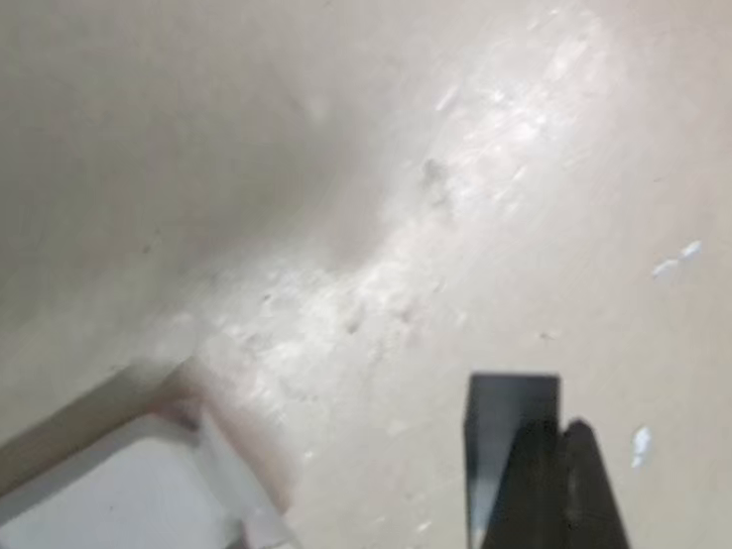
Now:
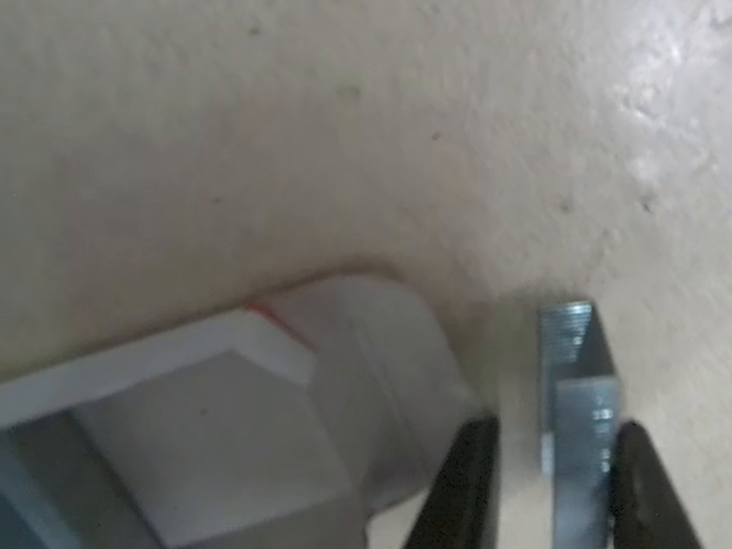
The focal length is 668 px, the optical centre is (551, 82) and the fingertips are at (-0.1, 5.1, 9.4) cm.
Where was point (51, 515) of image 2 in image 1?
out of view
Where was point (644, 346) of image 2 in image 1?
[414, 417]
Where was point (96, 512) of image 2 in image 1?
out of view
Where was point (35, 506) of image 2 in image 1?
out of view
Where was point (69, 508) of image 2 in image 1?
out of view
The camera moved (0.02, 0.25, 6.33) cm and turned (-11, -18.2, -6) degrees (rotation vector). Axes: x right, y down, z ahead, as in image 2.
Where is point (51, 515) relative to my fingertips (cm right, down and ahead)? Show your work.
Match in image 1: out of view, so can't triangulate
Depth ≈ 7.9 cm
Right of the camera ≈ -5.9 cm
Down from the camera ≈ 4.8 cm
From the fingertips = (right, down, depth) − fingertips = (-5.9, 4.8, 7.9) − (-0.1, 5.1, 9.4) = (-5.8, -0.3, -1.5) cm
Would closing now pinch that exact spot? no
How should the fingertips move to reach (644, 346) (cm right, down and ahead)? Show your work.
Match in image 1: (414, 417)
Lens distortion: small, but non-square pixels can throw off triangulation
Depth ≈ 9.4 cm
Right of the camera ≈ 1.3 cm
Down from the camera ≈ 3.5 cm
From the fingertips = (right, down, depth) − fingertips = (1.3, 3.5, 9.4) − (-0.1, 5.1, 9.4) = (1.4, -1.6, 0.0) cm
Would closing now pinch that exact spot? maybe
